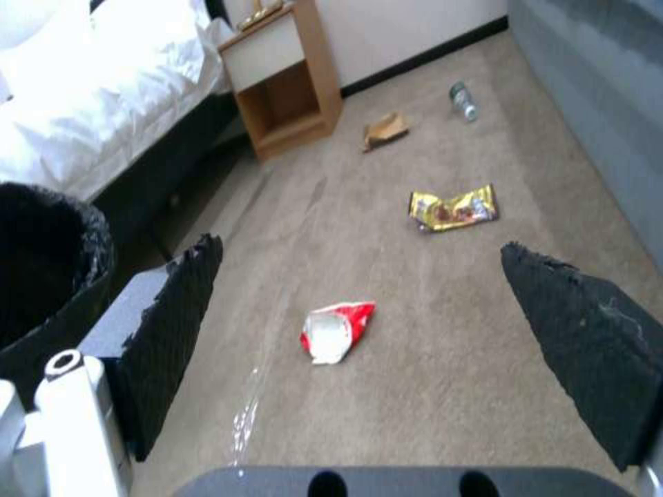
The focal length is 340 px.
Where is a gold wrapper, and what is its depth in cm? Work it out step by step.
Location: (473, 208)
Opposite edges: (409, 213), (495, 204)
Size in the image = sqrt((495 - 409)^2 + (213 - 204)^2) = 86 px
True size: about 19.2 cm
Distance = focal length * true size / size in the image = 340 * 19.2 / 86 = 75.9 cm
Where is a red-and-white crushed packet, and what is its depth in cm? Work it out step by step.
Location: (335, 326)
Opposite edges: (300, 335), (363, 332)
Size in the image = sqrt((363 - 300)^2 + (335 - 332)^2) = 63 px
True size: about 13.3 cm
Distance = focal length * true size / size in the image = 340 * 13.3 / 63 = 71.8 cm
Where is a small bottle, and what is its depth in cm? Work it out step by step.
Location: (459, 94)
Opposite edges: (454, 84), (473, 121)
Size in the image = sqrt((473 - 454)^2 + (121 - 84)^2) = 42 px
True size: about 13.9 cm
Distance = focal length * true size / size in the image = 340 * 13.9 / 42 = 112.5 cm
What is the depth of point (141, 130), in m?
1.115
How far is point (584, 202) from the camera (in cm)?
67.7
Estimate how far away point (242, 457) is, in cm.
60.2
